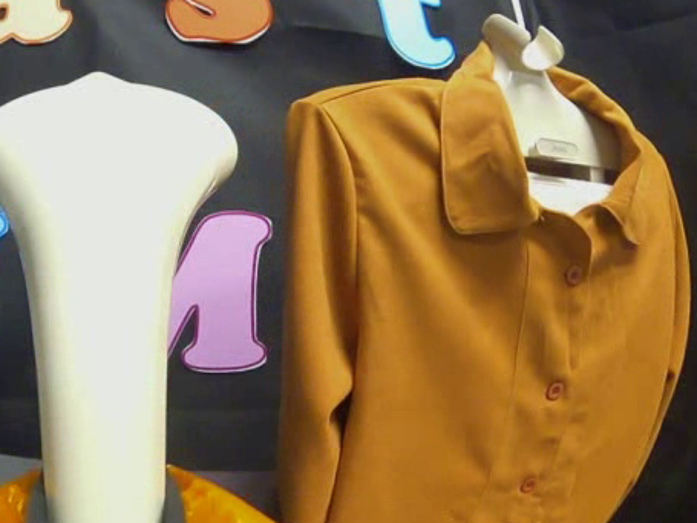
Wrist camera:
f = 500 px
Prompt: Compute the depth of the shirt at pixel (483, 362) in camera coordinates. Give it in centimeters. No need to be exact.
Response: 36 cm

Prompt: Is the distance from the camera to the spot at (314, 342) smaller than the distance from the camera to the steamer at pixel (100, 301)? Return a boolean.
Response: False

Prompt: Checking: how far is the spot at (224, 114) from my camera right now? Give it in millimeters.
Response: 814 mm

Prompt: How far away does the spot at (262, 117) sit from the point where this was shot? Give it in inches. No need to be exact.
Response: 33 in

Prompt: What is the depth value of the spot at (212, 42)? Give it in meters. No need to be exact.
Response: 0.80 m

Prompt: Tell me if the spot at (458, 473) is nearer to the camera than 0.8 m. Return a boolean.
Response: True

